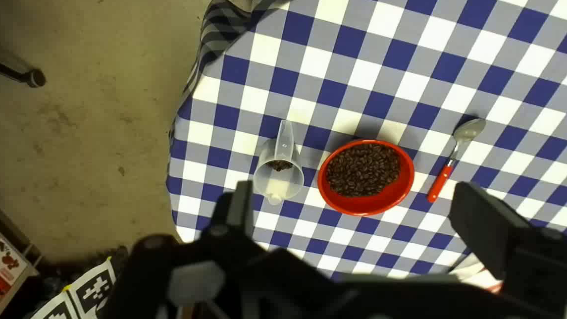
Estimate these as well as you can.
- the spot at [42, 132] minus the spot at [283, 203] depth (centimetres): 83.5
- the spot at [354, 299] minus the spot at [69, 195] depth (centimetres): -166.3
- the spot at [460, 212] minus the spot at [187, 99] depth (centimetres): -46.7
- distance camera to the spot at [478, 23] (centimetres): 53.6
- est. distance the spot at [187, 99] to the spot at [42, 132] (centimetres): 128.9
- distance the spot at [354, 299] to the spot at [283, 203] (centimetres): 65.4
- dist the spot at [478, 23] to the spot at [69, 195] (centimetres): 182.6
